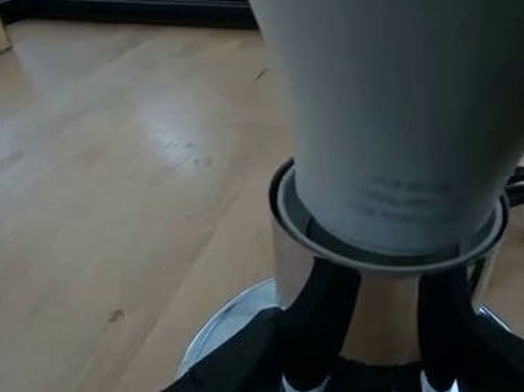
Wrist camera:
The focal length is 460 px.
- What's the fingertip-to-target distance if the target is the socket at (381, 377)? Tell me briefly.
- 0.023 meters in a straight line.
